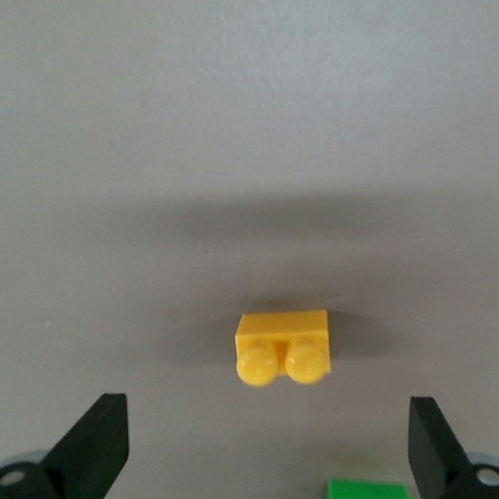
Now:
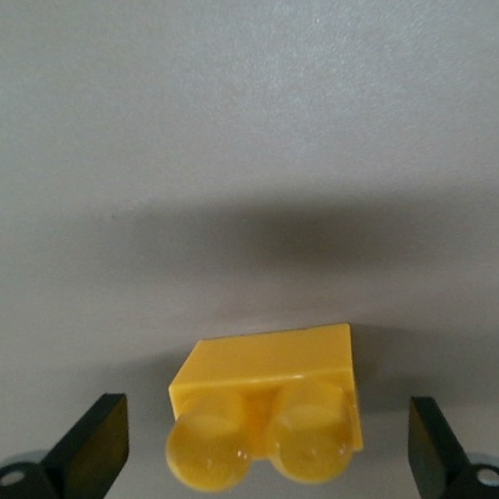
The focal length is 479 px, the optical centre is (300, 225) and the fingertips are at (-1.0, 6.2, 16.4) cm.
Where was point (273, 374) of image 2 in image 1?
[286, 332]
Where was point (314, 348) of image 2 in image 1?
[306, 321]
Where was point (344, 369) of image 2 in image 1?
[323, 331]
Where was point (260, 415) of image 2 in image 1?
[281, 353]
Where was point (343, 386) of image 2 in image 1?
[322, 339]
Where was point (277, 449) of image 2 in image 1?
[291, 367]
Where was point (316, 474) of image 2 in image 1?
[308, 380]
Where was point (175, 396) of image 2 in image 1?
[238, 340]
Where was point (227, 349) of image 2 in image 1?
[261, 319]
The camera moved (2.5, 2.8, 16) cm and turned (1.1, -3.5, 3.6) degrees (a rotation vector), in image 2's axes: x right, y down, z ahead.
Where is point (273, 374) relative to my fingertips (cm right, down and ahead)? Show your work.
Match in image 1: (286, 332)
Lens distortion: small
With the camera's turn undone = (286, 332) rotated by (-1.1, 3.5, -3.6) degrees = (322, 342)
Parallax in x = 322 - 273 = 49 px
Pixels from centre = 322 - 300 = 22 px
Depth = (focal length × move right - pixels from centre × move ahead) / parallax = (479 × 2.5 - 22 × 16) / 49 = (1197.5 - 352) / 49 = 845.5 / 49 = 17.3 cm
Right of the camera = (x - centre x) × depth / focal length = (273 - 300) × 17.3 / 479 = -1.0 cm
Down from the camera = (y - centre y) × depth / focal length = (374 - 225) × 17.3 / 479 = 5.4 cm
From the fingertips = (right, down, depth) - fingertips = (-1.0, 5.4, 17.3) - (-1.0, 6.2, 16.4) = (0.0, -0.8, 0.9) cm
Is that point where the fingertips would close? maybe
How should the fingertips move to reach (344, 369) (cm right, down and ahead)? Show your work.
Match in image 1: (323, 331)
Lens distortion: small
With the camera's turn undone = (323, 331) rotated by (-1.1, 3.5, -3.6) degrees = (360, 339)
Parallax in y = 339 - 369 = -30 px
Pixels from centre = 339 - 225 = 114 px
Depth = (focal length × move down - pixels from centre × move ahead) / parallax = (479 × 2.8 - 114 × 16) / (-30) = (1341.2 - 1824) / (-30) = -482.8 / (-30) = 16.1 cm
Right of the camera = (x - centre x) × depth / focal length = (344 - 300) × 16.1 / 479 = 1.5 cm
Down from the camera = (y - centre y) × depth / focal length = (369 - 225) × 16.1 / 479 = 4.8 cm
From the fingertips = (right, down, depth) - fingertips = (1.5, 4.8, 16.1) - (-1.0, 6.2, 16.4) = (2.5, -1.4, -0.3) cm
Is that point where the fingertips would close? maybe
